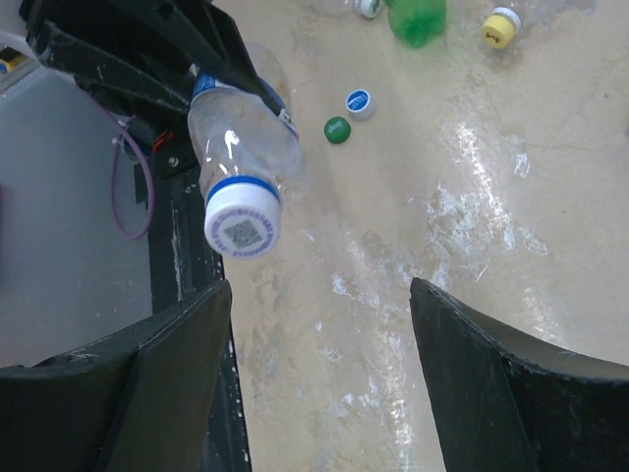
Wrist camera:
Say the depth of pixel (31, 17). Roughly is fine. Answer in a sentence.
That's 192mm.
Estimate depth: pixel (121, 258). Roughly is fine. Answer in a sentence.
It's roughly 538mm from the lens.
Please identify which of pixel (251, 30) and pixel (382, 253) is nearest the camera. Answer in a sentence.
Pixel (382, 253) is closest.
